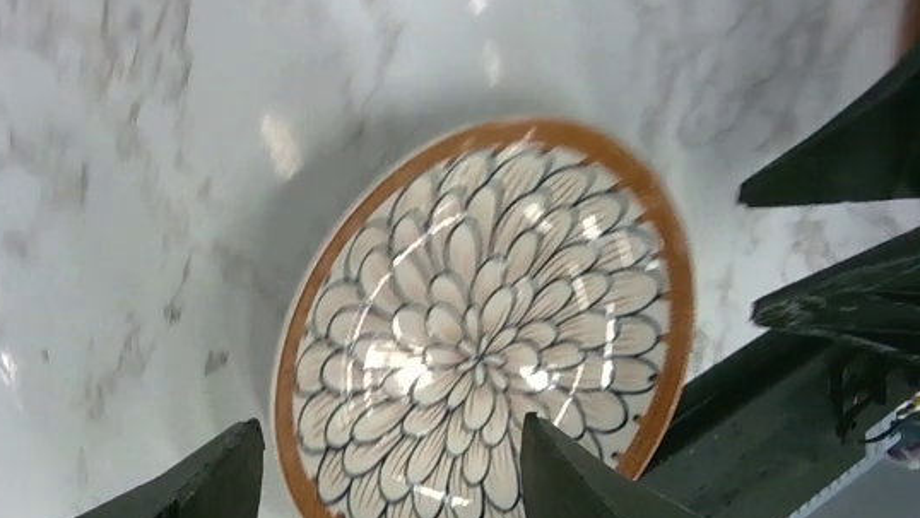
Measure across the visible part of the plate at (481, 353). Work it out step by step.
True size ~ 19.9 cm
Edges: (302, 511), (663, 190)
Size in pixels = sqrt((663 - 302)**2 + (511 - 190)**2) = 483 px
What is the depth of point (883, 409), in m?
0.470
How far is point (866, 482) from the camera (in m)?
0.502
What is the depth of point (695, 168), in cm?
33.7
